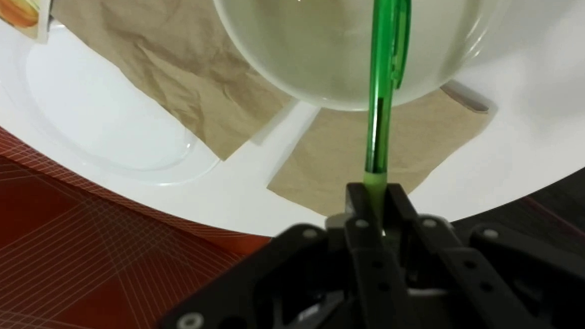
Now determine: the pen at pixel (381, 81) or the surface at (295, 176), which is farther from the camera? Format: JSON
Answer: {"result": "surface at (295, 176)"}
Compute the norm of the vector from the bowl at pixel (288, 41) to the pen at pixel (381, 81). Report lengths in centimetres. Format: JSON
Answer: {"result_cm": 8}
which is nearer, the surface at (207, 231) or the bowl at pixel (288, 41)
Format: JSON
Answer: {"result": "bowl at pixel (288, 41)"}
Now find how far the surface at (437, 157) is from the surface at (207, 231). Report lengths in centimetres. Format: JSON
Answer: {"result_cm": 77}
